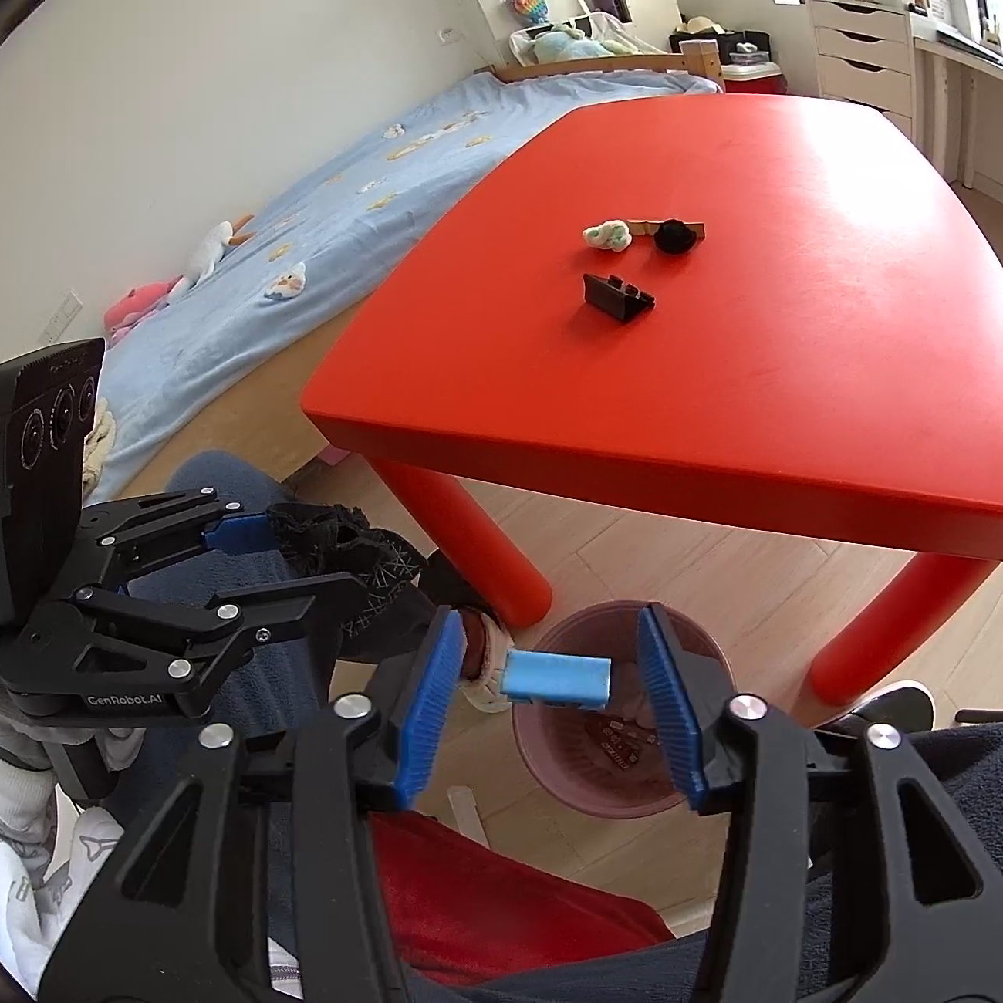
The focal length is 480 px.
> real length of the small blue box?
roughly 3 centimeters
> Distance of the blue sheet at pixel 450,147 from the lens?
roughly 92 centimeters
> In three-dimensional space, how far apart are the small blue box at pixel 535,677 and the blue sheet at pixel 450,147?
roughly 123 centimeters
